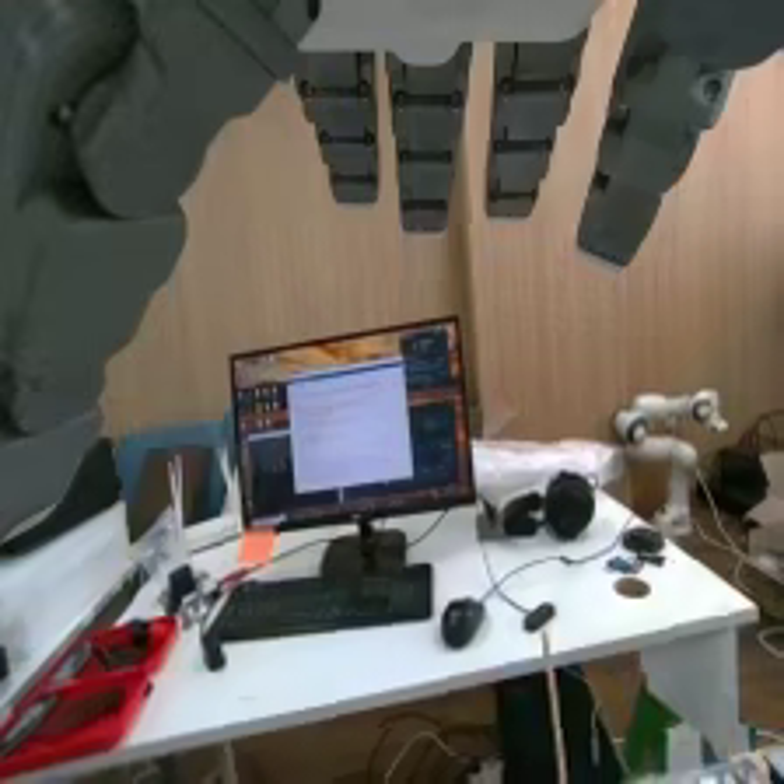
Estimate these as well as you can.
How long do you think the monitor @ (369, 425) is? I need it in inches. No need to be exact.
21 inches
The monitor @ (369, 425) — depth? I need it in inches. No need to be exact.
42 inches
